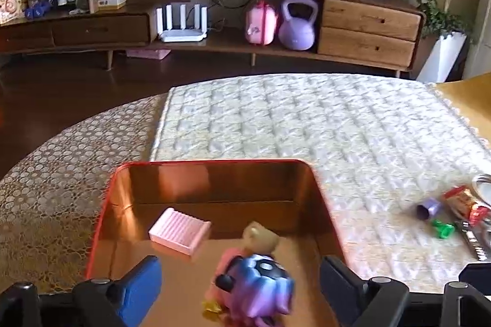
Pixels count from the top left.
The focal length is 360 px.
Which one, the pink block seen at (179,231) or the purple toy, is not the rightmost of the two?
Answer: The pink block
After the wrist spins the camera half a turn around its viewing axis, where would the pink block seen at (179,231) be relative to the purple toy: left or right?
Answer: Right
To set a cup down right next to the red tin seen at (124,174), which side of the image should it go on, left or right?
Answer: Left
